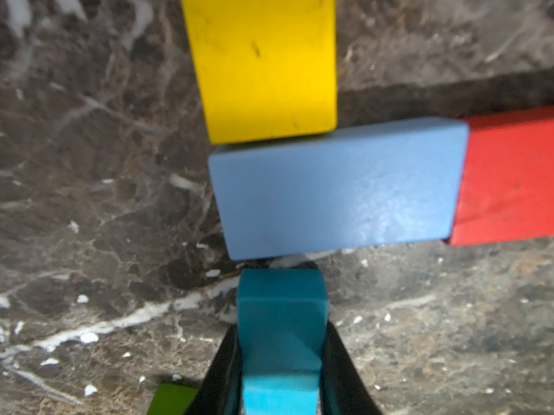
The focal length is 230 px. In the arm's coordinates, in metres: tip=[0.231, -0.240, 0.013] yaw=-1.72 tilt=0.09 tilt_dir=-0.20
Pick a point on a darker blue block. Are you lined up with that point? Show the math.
Darker blue block: at (281, 309)
Spot straight below the gripper: (275, 333)
Gap right in the picture ≈ 0.001 m
Gap up in the picture ≈ 0.025 m
Picture right, in the arm's axes = (cos(yaw), sin(yaw)) = (cos(-1.72), sin(-1.72)) = (-0.149, -0.989)
Picture up, in the arm's axes = (-sin(yaw), cos(yaw)) = (0.989, -0.149)
Move = gap right · picture right + gap up · picture up = 0.001 · (-0.149, -0.989) + 0.025 · (0.989, -0.149) = (0.025, -0.005) m
Goal = tip + move = (0.231, -0.240) + (0.025, -0.005) = (0.256, -0.245) m
Distance to move = √(0.025² + (-0.005)²) = 0.025 m
Lined up (within 0.02 m)? 0.025 ≥ 0.02, so no
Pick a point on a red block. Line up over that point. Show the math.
Red block: at (539, 175)
Spot straight below the gripper: (275, 333)
Gap right in the picture ≈ 0.062 m
Gap up in the picture ≈ 0.067 m
Picture right, in the arm's axes = (cos(yaw), sin(yaw)) = (cos(-1.72), sin(-1.72)) = (-0.149, -0.989)
Picture up, in the arm's axes = (-sin(yaw), cos(yaw)) = (0.989, -0.149)
Move = gap right · picture right + gap up · picture up = 0.062 · (-0.149, -0.989) + 0.067 · (0.989, -0.149) = (0.057, -0.071) m
Goal = tip + move = (0.231, -0.240) + (0.057, -0.071) = (0.288, -0.311) m
Distance to move = √(0.057² + (-0.071)²) = 0.091 m
Lined up before the move (within 0.02 m)? 0.091 ≥ 0.02, so no
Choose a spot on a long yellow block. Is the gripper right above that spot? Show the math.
Long yellow block: at (261, 64)
Spot straight below the gripper: (275, 333)
Gap right in the picture ≈ -0.002 m
Gap up in the picture ≈ 0.089 m
Picture right, in the arm's axes = (cos(yaw), sin(yaw)) = (cos(-1.72), sin(-1.72)) = (-0.149, -0.989)
Picture up, in the arm's axes = (-sin(yaw), cos(yaw)) = (0.989, -0.149)
Move = gap right · picture right + gap up · picture up = -0.002 · (-0.149, -0.989) + 0.089 · (0.989, -0.149) = (0.088, -0.011) m
Goal = tip + move = (0.231, -0.240) + (0.088, -0.011) = (0.319, -0.251) m
Distance to move = √(0.088² + (-0.011)²) = 0.089 m
Lined up (within 0.02 m)? 0.089 ≥ 0.02, so no
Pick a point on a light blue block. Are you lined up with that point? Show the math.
Light blue block: at (338, 187)
Spot straight below the gripper: (275, 333)
Gap right in the picture ≈ 0.015 m
Gap up in the picture ≈ 0.064 m
Picture right, in the arm's axes = (cos(yaw), sin(yaw)) = (cos(-1.72), sin(-1.72)) = (-0.149, -0.989)
Picture up, in the arm's axes = (-sin(yaw), cos(yaw)) = (0.989, -0.149)
Move = gap right · picture right + gap up · picture up = 0.015 · (-0.149, -0.989) + 0.064 · (0.989, -0.149) = (0.061, -0.024) m
Goal = tip + move = (0.231, -0.240) + (0.061, -0.024) = (0.292, -0.264) m
Distance to move = √(0.061² + (-0.024)²) = 0.066 m
Lined up (within 0.02 m)? 0.066 ≥ 0.02, so no
